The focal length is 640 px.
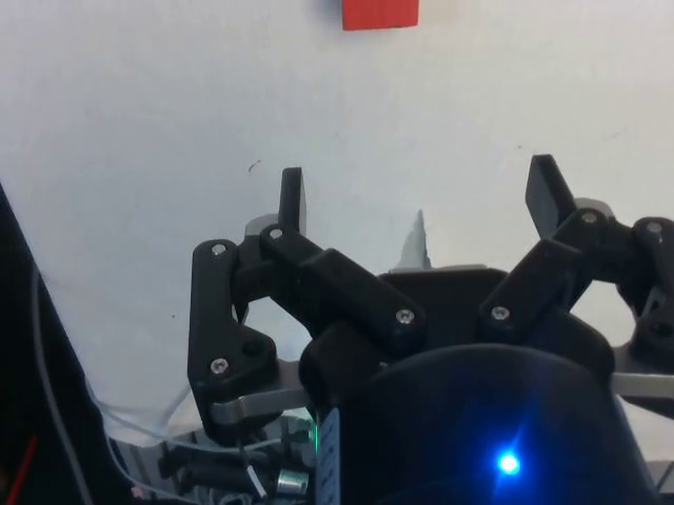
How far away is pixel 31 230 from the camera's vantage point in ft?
1.98

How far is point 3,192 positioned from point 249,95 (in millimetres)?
250

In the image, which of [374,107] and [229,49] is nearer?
[229,49]

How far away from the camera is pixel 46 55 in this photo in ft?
1.61

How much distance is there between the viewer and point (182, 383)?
0.76 metres

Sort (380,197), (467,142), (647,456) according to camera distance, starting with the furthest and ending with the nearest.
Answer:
(647,456) → (380,197) → (467,142)

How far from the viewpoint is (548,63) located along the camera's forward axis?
49.5cm

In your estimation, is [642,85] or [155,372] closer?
[642,85]

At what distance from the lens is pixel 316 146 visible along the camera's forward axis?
54.3 cm

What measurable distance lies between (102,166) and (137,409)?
35.3 centimetres

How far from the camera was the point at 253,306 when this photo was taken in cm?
67.2

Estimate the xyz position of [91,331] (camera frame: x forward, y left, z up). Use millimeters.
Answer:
(698, 269, -74)

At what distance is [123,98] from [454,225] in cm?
30.7

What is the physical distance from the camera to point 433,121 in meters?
0.53

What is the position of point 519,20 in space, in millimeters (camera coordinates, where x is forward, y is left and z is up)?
(474, -132, 179)

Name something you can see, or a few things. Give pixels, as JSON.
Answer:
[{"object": "cube", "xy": [379, 14]}]

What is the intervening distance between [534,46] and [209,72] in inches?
9.79

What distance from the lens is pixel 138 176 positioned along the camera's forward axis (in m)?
0.56
